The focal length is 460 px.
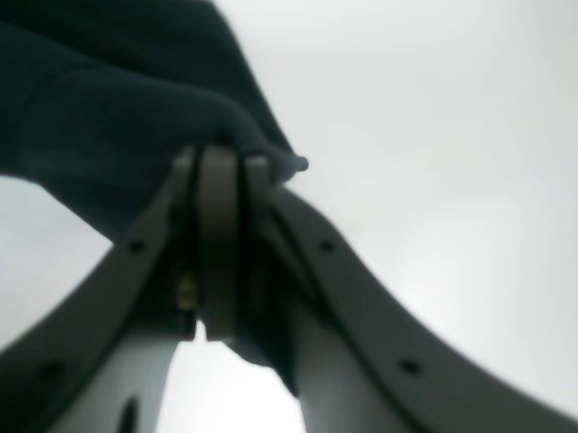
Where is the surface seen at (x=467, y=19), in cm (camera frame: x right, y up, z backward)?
(11.0, 12.3, -29.8)

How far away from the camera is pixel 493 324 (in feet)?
0.952

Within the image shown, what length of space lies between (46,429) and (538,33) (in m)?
0.329

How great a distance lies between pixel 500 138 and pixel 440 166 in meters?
0.038

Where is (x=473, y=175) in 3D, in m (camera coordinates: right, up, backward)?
(0.110, 0.025, -0.294)

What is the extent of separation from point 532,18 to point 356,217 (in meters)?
0.160

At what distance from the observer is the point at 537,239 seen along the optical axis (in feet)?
0.944

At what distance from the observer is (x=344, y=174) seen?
0.299 meters

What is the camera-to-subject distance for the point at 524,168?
290mm

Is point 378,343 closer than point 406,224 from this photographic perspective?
Yes

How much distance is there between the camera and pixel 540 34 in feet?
0.959

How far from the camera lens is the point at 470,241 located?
293 mm

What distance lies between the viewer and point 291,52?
30.7 cm

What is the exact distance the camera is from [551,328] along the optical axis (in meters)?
0.285

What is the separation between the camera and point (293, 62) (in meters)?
0.306

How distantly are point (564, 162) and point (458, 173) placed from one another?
2.24 inches

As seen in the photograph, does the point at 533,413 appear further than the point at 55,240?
No

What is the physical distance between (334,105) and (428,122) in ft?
0.192

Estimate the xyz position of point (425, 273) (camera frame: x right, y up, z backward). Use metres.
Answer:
(0.082, -0.035, -0.295)

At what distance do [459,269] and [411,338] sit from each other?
0.243 meters

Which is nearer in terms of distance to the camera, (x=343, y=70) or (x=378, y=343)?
(x=378, y=343)
